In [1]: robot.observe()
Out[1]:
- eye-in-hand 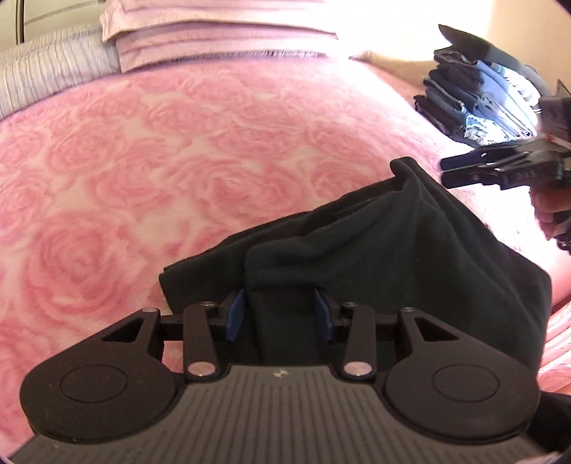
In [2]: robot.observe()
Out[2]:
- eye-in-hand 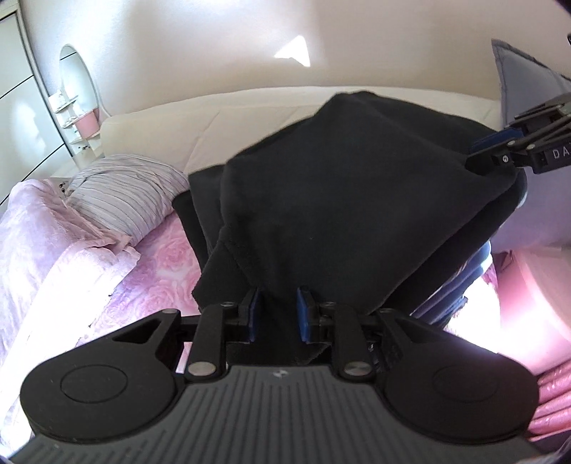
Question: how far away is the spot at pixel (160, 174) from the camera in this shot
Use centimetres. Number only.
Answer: 76.3

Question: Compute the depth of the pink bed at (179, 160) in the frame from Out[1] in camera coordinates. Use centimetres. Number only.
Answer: 30.1

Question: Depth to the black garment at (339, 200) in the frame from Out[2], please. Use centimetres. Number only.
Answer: 19.4

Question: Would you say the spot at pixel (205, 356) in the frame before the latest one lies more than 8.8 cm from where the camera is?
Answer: nope

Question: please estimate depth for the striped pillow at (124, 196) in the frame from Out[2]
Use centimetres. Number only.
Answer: 70.2

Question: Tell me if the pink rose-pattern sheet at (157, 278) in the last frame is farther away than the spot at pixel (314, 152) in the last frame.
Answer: yep

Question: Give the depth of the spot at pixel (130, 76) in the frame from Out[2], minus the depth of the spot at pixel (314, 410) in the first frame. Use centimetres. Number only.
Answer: 84.5

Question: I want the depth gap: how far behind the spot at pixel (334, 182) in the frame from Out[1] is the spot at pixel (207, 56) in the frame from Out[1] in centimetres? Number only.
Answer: 25.3

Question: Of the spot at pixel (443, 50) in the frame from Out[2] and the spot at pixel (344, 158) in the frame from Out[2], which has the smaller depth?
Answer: spot at pixel (344, 158) in the frame from Out[2]

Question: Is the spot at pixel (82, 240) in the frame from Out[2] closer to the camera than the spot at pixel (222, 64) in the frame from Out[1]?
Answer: yep

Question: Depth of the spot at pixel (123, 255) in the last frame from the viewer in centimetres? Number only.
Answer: 57.8

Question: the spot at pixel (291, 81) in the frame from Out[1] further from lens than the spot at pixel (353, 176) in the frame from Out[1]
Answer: yep

